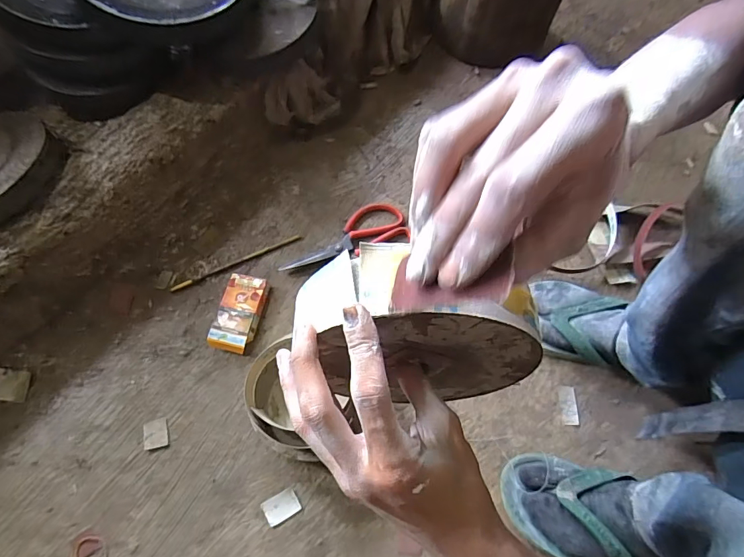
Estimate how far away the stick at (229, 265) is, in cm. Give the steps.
Edges: (169, 291), (302, 237)
True span ≈ 21.0 cm
Apparent span = √((302 - 169)² + (291 - 237)²) = 144 px
Focal length ≈ 420 px
Depth = focal length · true span / apparent span = 420 · 21.0 / 144 = 61.2 cm
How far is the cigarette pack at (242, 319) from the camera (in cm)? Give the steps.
Edges: (253, 276), (225, 351)
True span ≈ 11.0 cm
Apparent span = √((253 - 225)² + (351 - 276)²) = 80 px
Depth = focal length · true span / apparent span = 420 · 11.0 / 80 = 57.8 cm
